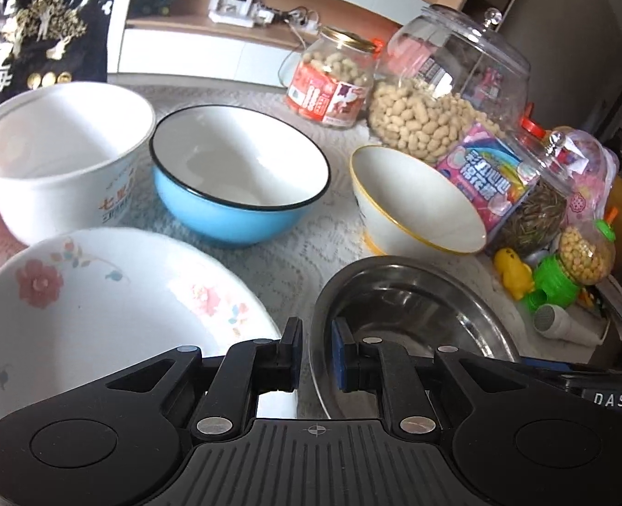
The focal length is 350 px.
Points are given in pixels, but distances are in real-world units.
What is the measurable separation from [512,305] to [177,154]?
380 millimetres

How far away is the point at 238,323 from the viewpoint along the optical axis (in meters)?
0.198

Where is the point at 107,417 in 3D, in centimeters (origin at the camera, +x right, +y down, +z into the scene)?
(-4.2, 3.4, 5.7)

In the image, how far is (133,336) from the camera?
0.185m

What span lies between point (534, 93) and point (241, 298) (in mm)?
3724

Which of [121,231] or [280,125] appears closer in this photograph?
[121,231]

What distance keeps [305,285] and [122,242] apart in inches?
5.67

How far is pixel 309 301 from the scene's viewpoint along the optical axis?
266 mm

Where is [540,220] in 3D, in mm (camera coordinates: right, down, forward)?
(292, -39, 367)

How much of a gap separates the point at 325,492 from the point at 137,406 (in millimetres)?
43

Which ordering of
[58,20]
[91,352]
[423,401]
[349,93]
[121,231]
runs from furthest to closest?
[349,93] → [58,20] → [121,231] → [91,352] → [423,401]

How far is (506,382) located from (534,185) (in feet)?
1.185

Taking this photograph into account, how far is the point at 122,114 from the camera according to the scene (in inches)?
9.15

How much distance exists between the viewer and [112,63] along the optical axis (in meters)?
1.178

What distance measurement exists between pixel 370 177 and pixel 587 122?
5.294 m

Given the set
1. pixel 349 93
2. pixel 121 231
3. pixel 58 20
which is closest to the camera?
pixel 121 231

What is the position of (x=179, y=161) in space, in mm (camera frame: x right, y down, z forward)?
(-104, -72, 252)

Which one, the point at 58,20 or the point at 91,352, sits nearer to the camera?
the point at 91,352

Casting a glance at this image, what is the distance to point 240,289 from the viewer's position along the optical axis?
0.199 m

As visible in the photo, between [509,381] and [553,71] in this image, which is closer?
[509,381]

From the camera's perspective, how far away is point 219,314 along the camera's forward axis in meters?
0.202

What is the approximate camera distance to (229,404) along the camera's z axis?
0.068 m

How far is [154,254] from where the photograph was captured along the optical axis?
0.199m
